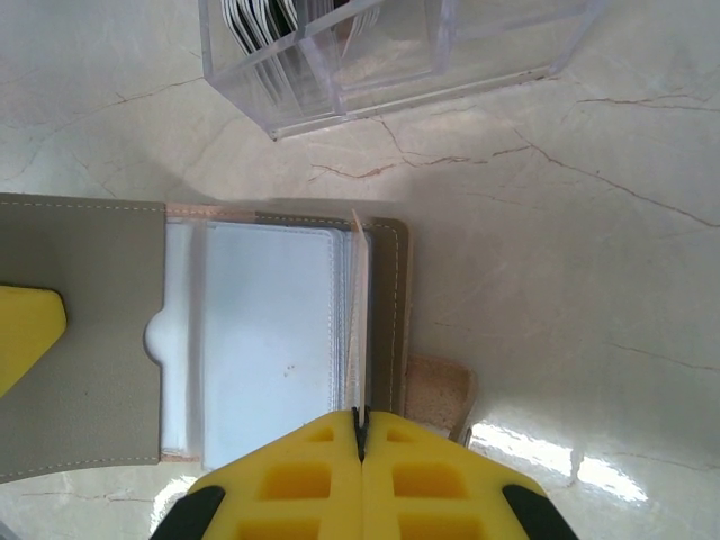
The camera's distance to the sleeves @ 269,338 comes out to 15.1 cm.
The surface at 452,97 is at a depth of 12.5 cm.
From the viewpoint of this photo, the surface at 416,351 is 13.6 cm away.
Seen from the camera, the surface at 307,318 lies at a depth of 14.5 cm.
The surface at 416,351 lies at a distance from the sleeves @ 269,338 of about 5.0 cm.
